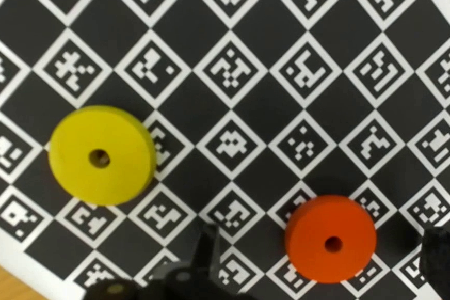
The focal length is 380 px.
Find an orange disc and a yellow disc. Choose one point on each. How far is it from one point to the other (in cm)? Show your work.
Orange disc: pixel (330, 226), depth ≈ 14.9 cm
Yellow disc: pixel (101, 138), depth ≈ 13.2 cm
Gap across the image ≈ 8.9 cm
Depth gap = 14.9 − 13.2 = 1.7 cm
Total distance = √(gap across the image² + depth gap²) = √(8.9² + 1.7²) = 9.1 cm
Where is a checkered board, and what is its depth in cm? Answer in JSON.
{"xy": [230, 109], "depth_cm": 14.3}
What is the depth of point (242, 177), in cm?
15.1
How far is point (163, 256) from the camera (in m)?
0.16
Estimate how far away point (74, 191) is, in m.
0.14
